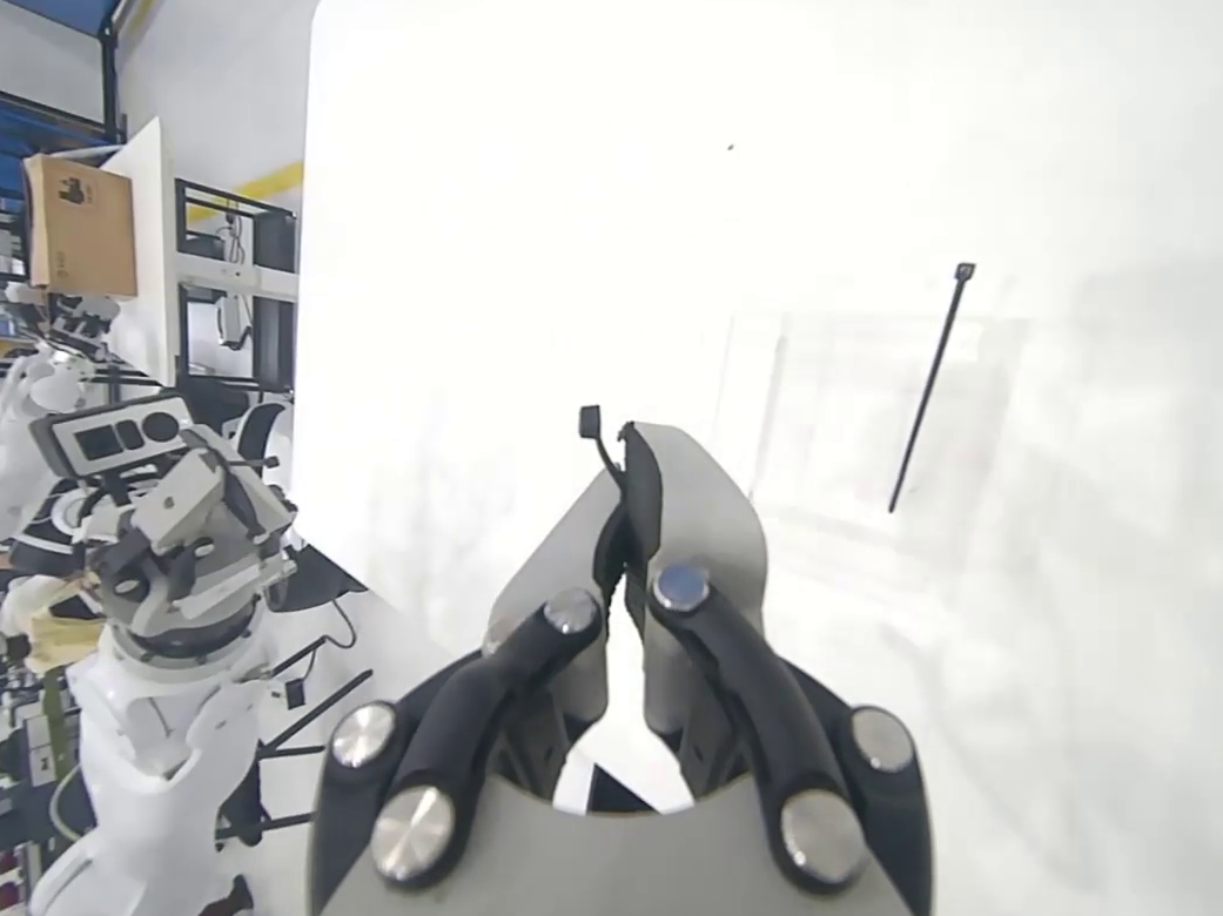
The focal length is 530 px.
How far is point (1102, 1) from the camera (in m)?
0.173
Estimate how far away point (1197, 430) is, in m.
0.165
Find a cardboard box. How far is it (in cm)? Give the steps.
Pixel: (78, 203)
Edge pixels: (76, 162), (83, 294)
Size in the image = √((83 − 76)² + (294 − 162)²) = 132 px
Physical size ≈ 31.2 cm
Depth = focal length × physical size ÷ size in the image = 530 × 31.2 ÷ 132 = 125.3 cm
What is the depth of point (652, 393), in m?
0.303
